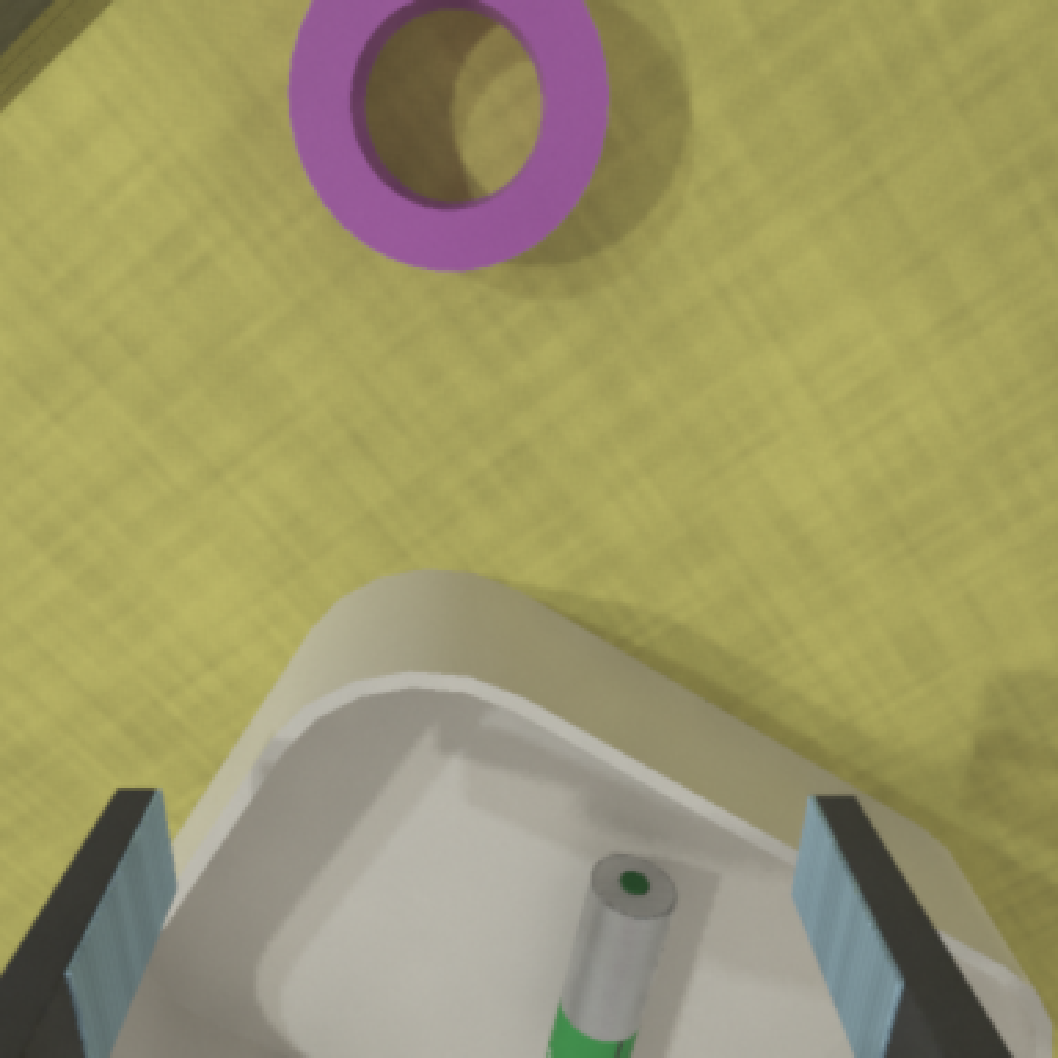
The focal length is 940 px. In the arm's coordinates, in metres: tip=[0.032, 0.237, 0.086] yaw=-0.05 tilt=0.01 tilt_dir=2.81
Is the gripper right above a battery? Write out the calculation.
Battery: pixel (613, 960)
Spot straight below the gripper: (487, 660)
Offset right in the picture ≈ 0.030 m
Offset up in the picture ≈ -0.069 m
Picture right, in the arm's axes = (cos(yaw), sin(yaw)) = (cos(-0.05), sin(-0.05)) = (0.999, -0.050)
Picture up, in the arm's axes = (-sin(yaw), cos(yaw)) = (0.050, 0.999)
Move = offset right × picture right + offset up × picture up = 0.030 × (0.999, -0.050) + (-0.069) × (0.050, 0.999) = (0.027, -0.070) m
Goal = tip + move = (0.032, 0.237) + (0.027, -0.070) = (0.059, 0.167) m
Distance to move = √(0.027² + (-0.070)²) = 0.075 m
Lined up (within 0.02 m)? 0.075 ≥ 0.02, so no
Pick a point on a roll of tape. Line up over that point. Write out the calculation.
Roll of tape: pixel (403, 221)
Spot straight below the gripper: (487, 660)
Offset right in the picture ≈ -0.015 m
Offset up in the picture ≈ 0.096 m
Picture right, in the arm's axes = (cos(yaw), sin(yaw)) = (cos(-0.05), sin(-0.05)) = (0.999, -0.050)
Picture up, in the arm's axes = (-sin(yaw), cos(yaw)) = (0.050, 0.999)
Move = offset right × picture right + offset up × picture up = -0.015 × (0.999, -0.050) + 0.096 × (0.050, 0.999) = (-0.010, 0.097) m
Goal = tip + move = (0.032, 0.237) + (-0.010, 0.097) = (0.022, 0.334) m
Distance to move = √((-0.010)² + 0.097²) = 0.098 m
Lined up before the move (within 0.02 m)? 0.098 ≥ 0.02, so no
